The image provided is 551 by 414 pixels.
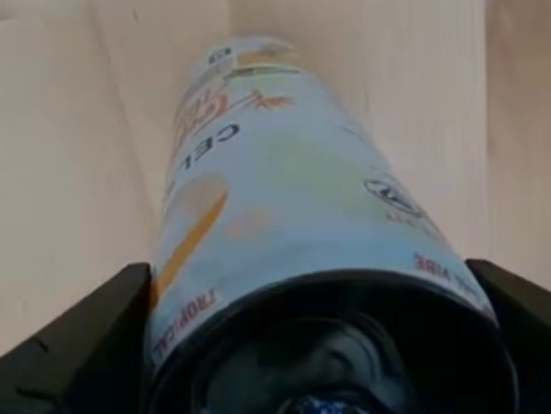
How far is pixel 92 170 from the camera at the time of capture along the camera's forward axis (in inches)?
8.86

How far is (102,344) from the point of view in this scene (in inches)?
2.98

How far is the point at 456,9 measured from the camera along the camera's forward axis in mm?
214

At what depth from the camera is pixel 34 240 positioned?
23.6 cm

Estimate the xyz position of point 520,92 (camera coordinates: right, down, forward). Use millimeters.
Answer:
(96, -45, 229)

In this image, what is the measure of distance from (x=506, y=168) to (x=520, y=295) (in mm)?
161

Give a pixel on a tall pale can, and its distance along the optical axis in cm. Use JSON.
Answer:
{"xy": [293, 189], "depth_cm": 9.4}

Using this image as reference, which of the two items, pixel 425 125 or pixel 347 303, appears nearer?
pixel 347 303

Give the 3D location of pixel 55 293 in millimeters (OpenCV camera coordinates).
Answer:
(-96, 38, 247)

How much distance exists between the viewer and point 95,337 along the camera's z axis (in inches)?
2.97

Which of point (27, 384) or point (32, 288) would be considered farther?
point (32, 288)

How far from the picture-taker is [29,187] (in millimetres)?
226

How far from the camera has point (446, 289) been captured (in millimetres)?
77

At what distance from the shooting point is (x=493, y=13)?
0.21m

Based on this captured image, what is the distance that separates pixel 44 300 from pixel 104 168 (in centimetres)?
6.9

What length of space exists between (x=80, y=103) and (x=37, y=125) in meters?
0.02

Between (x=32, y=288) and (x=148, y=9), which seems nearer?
(x=148, y=9)

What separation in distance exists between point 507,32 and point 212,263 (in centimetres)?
18.2
